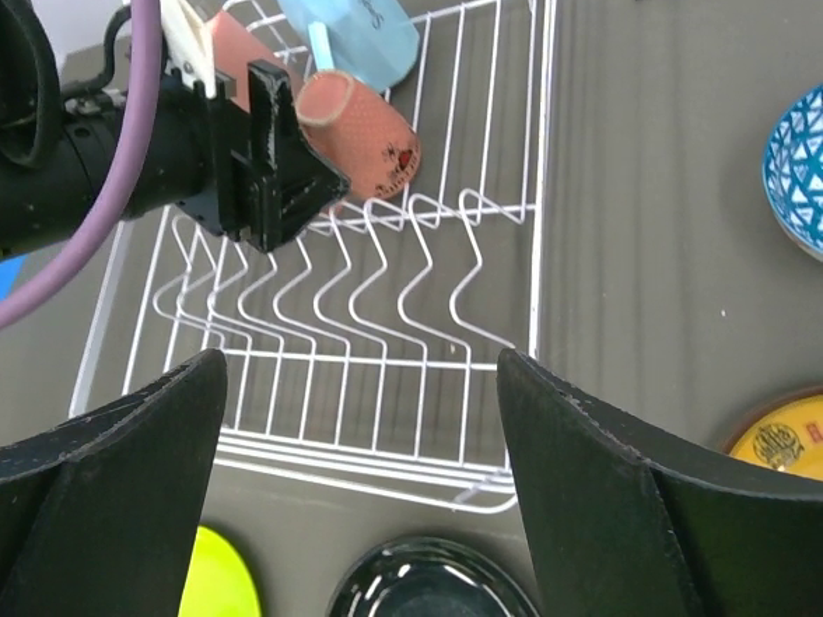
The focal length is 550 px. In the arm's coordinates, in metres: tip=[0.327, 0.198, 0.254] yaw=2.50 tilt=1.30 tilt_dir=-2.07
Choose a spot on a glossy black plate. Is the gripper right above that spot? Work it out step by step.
Glossy black plate: pixel (410, 575)
Where the gripper would land: (528, 449)
Error right in the picture ≈ -0.079 m
Error up in the picture ≈ -0.075 m
Picture right, in the arm's axes = (cos(yaw), sin(yaw)) = (cos(2.50), sin(2.50)) = (-0.801, 0.598)
Picture up, in the arm's axes = (-sin(yaw), cos(yaw)) = (-0.598, -0.801)
Move = error right · picture right + error up · picture up = -0.079 · (-0.801, 0.598) + (-0.075) · (-0.598, -0.801) = (0.108, 0.013) m
New position = tip + move = (0.327, 0.198) + (0.108, 0.013) = (0.435, 0.211) m
Distance to move = √(0.108² + 0.013²) = 0.109 m
Lined up (within 0.02 m)? 0.109 ≥ 0.02, so no
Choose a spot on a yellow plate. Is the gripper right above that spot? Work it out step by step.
Yellow plate: pixel (784, 435)
Where the gripper would land: (528, 449)
Error right in the picture ≈ 0.137 m
Error up in the picture ≈ 0.000 m
Picture right, in the arm's axes = (cos(yaw), sin(yaw)) = (cos(2.50), sin(2.50)) = (-0.801, 0.598)
Picture up, in the arm's axes = (-sin(yaw), cos(yaw)) = (-0.598, -0.801)
Move = error right · picture right + error up · picture up = 0.137 · (-0.801, 0.598) + 0.000 · (-0.598, -0.801) = (-0.110, 0.082) m
New position = tip + move = (0.327, 0.198) + (-0.110, 0.082) = (0.217, 0.280) m
Distance to move = √((-0.110)² + 0.082²) = 0.137 m
Lined up (within 0.02 m)? 0.137 ≥ 0.02, so no
